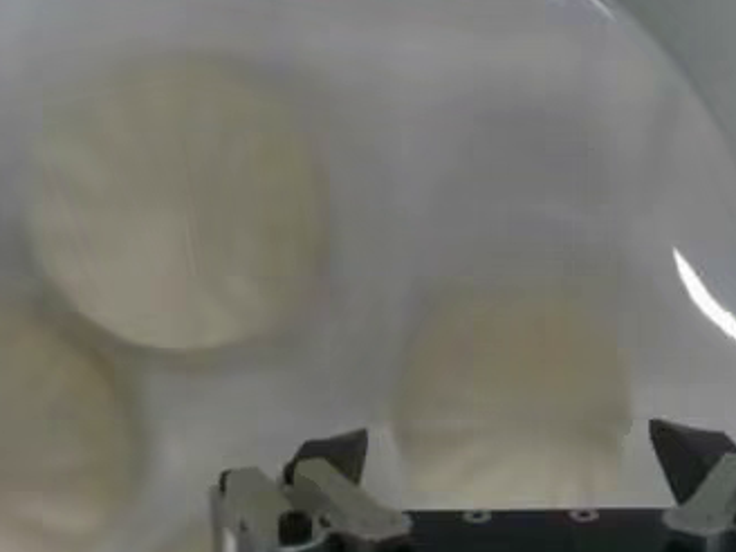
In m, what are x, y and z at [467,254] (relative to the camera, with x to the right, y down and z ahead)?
(0.033, -0.007, 0.239)

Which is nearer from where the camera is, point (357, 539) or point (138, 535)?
point (357, 539)

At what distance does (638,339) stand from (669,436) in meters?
0.049

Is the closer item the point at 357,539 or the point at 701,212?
the point at 357,539

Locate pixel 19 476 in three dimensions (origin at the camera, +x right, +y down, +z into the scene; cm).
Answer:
(-9.0, 5.2, 20.8)

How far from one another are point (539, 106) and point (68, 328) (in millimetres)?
154

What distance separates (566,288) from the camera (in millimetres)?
244

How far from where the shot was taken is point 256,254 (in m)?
0.226

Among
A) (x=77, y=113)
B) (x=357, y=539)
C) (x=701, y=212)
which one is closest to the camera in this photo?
(x=357, y=539)

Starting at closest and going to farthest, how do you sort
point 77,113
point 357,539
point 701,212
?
point 357,539, point 77,113, point 701,212

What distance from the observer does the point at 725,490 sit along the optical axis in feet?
0.521

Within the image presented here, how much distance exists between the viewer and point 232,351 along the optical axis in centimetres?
22.9

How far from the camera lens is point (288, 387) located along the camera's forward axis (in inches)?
9.12

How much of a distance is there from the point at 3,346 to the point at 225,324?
2.22 inches

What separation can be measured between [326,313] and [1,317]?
8.7 centimetres

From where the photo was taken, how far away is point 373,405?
236mm

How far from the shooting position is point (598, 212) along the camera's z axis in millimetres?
240

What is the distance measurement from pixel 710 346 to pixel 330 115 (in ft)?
0.495

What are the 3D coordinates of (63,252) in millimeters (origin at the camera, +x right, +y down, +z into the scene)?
(-82, -6, 216)

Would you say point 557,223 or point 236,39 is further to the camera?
point 557,223

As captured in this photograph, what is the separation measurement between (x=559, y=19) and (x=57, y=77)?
0.145 meters

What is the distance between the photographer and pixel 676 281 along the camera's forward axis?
0.243m

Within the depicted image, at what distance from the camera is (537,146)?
0.774ft
